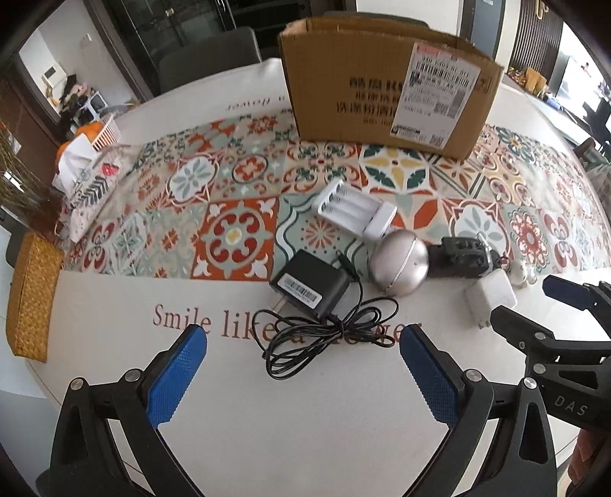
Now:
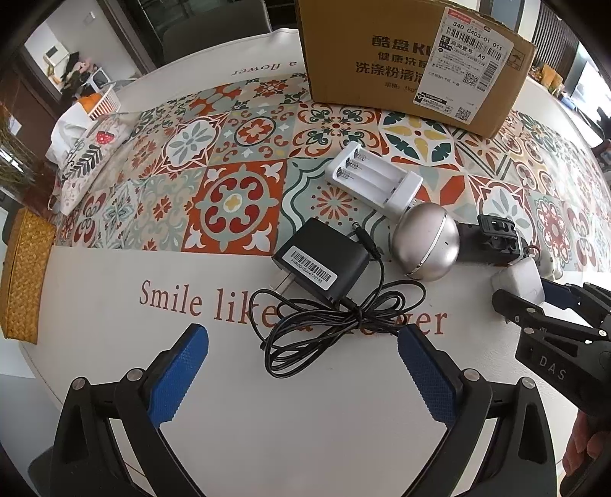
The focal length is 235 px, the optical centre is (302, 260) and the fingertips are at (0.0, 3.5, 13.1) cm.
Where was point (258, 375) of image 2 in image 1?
[260, 382]
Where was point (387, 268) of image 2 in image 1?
[365, 288]
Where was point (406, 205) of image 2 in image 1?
[382, 233]
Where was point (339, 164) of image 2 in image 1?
[323, 199]
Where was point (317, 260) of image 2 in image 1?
[306, 284]
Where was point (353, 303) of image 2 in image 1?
[336, 318]
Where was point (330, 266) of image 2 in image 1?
[316, 288]
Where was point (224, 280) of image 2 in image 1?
[229, 303]
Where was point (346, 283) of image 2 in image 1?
[330, 301]
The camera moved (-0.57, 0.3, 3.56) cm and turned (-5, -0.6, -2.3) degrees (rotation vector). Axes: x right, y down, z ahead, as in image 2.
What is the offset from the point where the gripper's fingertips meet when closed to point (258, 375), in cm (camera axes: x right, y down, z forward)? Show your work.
In image 1: (260, 382)
Lens distortion: too large to triangulate
Depth by eye ≈ 16.2 cm
Right of the camera ≈ -3.4 cm
Down from the camera ≈ 8.8 cm
From the fingertips = (right, down, depth) − fingertips = (-3.4, 8.8, 16.2) − (0.0, 3.5, 13.1) = (-3.4, 5.3, 3.1) cm
Between the fingers? no
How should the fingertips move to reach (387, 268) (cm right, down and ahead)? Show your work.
In image 1: (365, 288)
Lens distortion: too large to triangulate
Depth by eye ≈ 17.3 cm
Right of the camera ≈ 6.5 cm
Down from the camera ≈ 0.7 cm
From the fingertips = (right, down, depth) − fingertips = (6.5, 0.7, 17.3) − (0.0, 3.5, 13.1) = (6.5, -2.8, 4.2) cm
Between the fingers? no
